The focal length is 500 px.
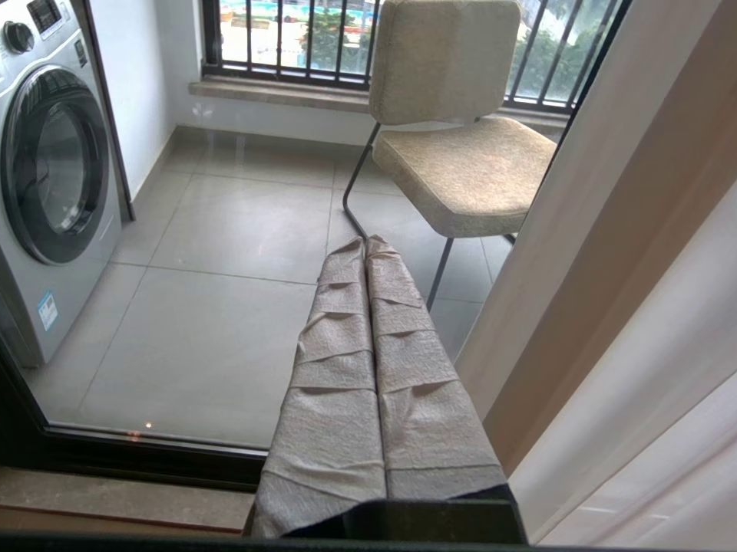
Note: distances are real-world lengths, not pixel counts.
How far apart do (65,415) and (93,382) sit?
0.327 ft

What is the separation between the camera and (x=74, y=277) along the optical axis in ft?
3.984

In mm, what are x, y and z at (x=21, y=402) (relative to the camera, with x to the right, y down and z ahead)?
(-680, 250, 919)

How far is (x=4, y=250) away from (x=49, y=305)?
0.748 ft

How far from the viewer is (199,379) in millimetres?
1236

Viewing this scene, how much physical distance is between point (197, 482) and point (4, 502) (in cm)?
38.1

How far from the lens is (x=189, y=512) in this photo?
99.8 centimetres

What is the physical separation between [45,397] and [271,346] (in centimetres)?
56.4

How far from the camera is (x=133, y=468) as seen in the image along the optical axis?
102.1 cm

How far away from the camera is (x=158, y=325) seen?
4.359 feet

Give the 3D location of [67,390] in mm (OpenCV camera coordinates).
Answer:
(-737, 283, 1162)

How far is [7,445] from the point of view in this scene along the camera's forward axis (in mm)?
966

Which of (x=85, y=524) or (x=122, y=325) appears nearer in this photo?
(x=85, y=524)

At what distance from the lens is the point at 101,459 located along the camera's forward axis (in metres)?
1.009

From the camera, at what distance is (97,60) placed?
3.999ft

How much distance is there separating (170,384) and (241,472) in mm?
319

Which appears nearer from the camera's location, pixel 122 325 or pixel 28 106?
pixel 28 106

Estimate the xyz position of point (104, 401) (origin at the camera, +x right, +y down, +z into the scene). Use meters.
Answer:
(-0.641, 0.307, 1.157)

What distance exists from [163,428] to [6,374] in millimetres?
373

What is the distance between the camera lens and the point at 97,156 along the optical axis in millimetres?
1236
